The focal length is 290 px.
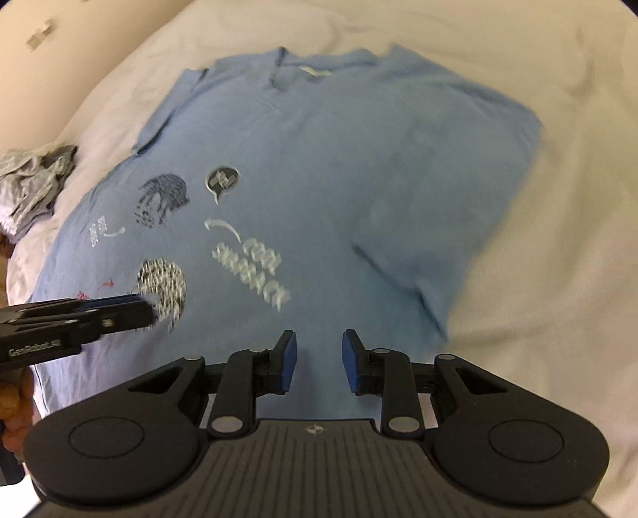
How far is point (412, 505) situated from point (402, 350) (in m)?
0.107

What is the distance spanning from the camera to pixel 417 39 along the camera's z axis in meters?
0.211

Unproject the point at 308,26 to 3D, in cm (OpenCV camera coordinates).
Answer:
(-0.7, -31.7, 28.8)

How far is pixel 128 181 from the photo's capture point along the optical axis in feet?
0.911

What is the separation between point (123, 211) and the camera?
25.8cm

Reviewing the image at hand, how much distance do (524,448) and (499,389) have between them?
2.7 centimetres

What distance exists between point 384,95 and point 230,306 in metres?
0.190

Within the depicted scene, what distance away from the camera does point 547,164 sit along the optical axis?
132mm

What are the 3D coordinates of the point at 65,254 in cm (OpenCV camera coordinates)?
(-32.0, -1.9, 28.0)

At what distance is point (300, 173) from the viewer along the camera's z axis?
0.645ft

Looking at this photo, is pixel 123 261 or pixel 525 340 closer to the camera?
pixel 525 340

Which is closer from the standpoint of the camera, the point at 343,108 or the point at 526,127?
the point at 526,127

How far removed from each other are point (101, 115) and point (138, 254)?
51.2cm

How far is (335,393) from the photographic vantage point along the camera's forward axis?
0.451ft

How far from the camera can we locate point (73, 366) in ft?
0.675

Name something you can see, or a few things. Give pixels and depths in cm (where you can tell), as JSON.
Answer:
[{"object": "crumpled grey garment", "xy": [32, 183]}, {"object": "white bedsheet", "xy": [558, 279], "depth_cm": 11.5}]

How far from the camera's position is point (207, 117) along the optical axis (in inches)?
10.77
